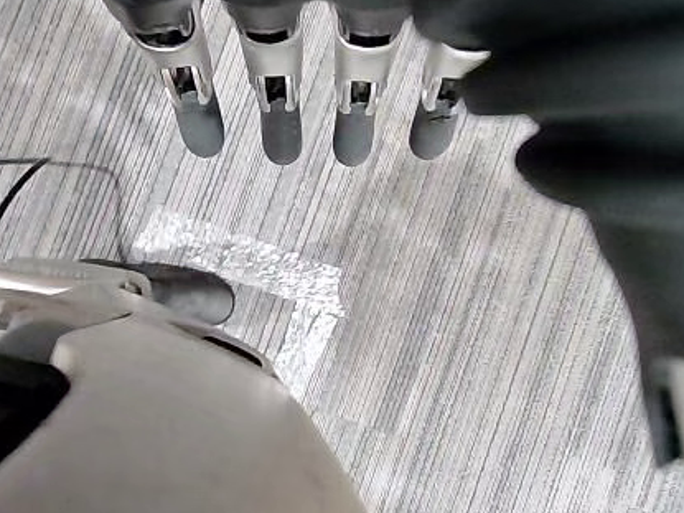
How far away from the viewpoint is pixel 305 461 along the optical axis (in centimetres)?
13.3

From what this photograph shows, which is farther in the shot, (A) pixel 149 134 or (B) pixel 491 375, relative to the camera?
(B) pixel 491 375

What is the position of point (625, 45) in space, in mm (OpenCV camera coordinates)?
(28, -21, 50)

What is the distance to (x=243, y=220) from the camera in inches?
22.55

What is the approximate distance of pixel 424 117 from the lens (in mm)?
152

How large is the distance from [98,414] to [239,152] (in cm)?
48.4

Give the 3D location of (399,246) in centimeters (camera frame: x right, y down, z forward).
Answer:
(7.1, -1.2, 62.1)

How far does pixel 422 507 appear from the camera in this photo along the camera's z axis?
0.667 metres

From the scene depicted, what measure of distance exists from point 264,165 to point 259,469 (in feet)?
1.601

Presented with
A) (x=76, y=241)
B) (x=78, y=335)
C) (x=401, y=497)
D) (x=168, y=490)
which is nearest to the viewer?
(x=168, y=490)

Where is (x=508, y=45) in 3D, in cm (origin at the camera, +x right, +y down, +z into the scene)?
(2.0, -2.5, 6.0)

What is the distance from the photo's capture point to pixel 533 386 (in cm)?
68.7

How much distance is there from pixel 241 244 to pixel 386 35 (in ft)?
1.525

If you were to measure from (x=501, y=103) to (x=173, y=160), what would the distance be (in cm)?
53.6

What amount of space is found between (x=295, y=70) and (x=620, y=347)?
71.4 centimetres

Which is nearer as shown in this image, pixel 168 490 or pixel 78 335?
pixel 168 490

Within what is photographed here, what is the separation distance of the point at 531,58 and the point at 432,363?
618mm

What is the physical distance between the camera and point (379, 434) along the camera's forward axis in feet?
2.100

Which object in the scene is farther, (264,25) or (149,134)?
(149,134)

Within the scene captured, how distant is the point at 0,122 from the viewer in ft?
1.658

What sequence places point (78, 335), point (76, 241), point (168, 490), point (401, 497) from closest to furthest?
point (168, 490), point (78, 335), point (76, 241), point (401, 497)

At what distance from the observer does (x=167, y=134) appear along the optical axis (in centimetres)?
54.6

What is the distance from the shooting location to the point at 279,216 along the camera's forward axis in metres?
0.582
